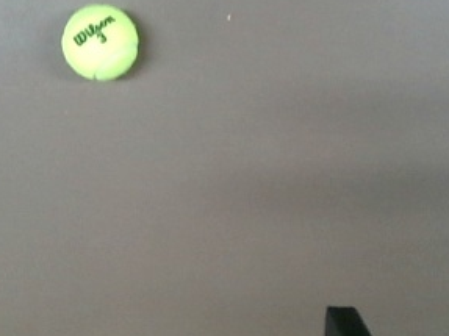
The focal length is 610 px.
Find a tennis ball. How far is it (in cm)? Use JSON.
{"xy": [102, 35], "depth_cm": 52.6}
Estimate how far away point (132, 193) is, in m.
0.605
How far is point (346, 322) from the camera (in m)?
0.140
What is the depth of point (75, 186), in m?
0.604
